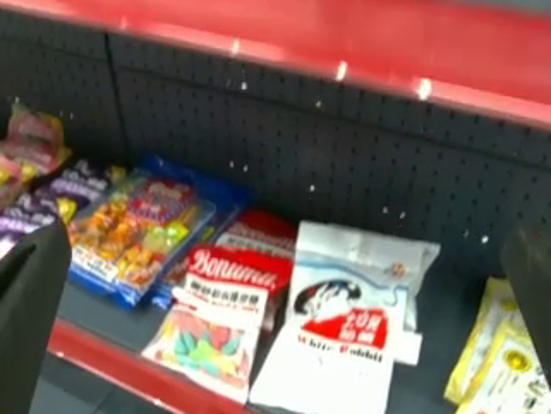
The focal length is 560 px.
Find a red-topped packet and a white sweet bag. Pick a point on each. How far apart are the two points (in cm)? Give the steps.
Red-topped packet: at (227, 303), depth ≈ 62.5 cm
White sweet bag: at (354, 323), depth ≈ 59.1 cm
Gap in the image plane ≈ 13.5 cm
Depth gap = 62.5 - 59.1 = 3.4 cm
Total distance = √(gap in the image plane² + depth gap²) = √(13.5² + 3.4²) = 13.9 cm
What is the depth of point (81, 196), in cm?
79.1
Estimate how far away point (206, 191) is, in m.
0.773
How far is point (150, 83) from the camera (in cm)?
75.2
